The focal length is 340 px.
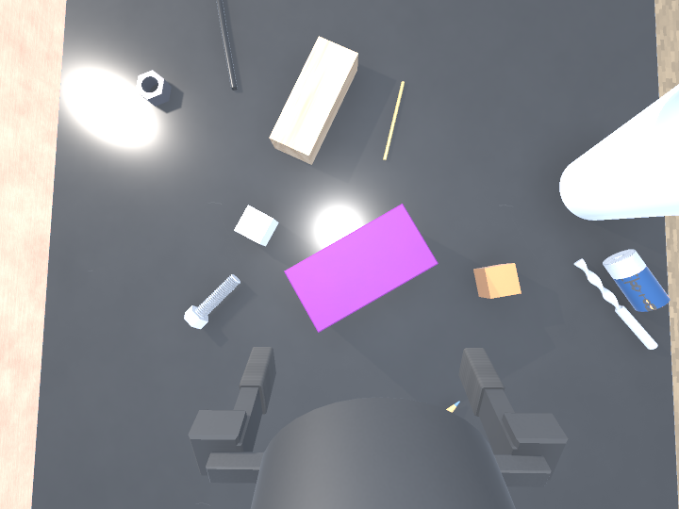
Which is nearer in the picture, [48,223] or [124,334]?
[124,334]

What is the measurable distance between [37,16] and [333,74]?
2.094 ft

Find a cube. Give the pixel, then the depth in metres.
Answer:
(256,225), 0.301 metres

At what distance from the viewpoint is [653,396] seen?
0.309 meters

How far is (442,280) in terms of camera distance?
0.320m

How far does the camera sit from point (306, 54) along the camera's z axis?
338 millimetres

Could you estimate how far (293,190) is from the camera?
32.9 cm

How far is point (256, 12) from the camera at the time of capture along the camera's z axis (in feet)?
1.121

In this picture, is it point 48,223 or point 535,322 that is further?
point 48,223

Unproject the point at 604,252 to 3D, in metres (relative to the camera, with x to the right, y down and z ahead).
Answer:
(0.249, -0.002, 0.318)

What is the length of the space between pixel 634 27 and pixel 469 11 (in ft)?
0.526

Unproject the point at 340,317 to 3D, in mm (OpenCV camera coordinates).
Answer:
(1, 47, 256)

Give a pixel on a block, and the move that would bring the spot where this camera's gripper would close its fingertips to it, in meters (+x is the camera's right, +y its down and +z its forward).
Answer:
(360, 268), offset (0.003, -0.040, 0.098)

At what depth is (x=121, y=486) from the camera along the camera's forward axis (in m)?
0.315

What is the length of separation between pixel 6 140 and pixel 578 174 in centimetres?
78.0

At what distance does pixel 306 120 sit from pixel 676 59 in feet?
5.669

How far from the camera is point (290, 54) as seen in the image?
338 mm

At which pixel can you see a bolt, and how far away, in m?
(210, 303), 0.310 m

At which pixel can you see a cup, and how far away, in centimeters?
(629, 168), 23.1 centimeters

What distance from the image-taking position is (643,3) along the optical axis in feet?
1.092

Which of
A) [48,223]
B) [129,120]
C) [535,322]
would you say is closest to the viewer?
[535,322]
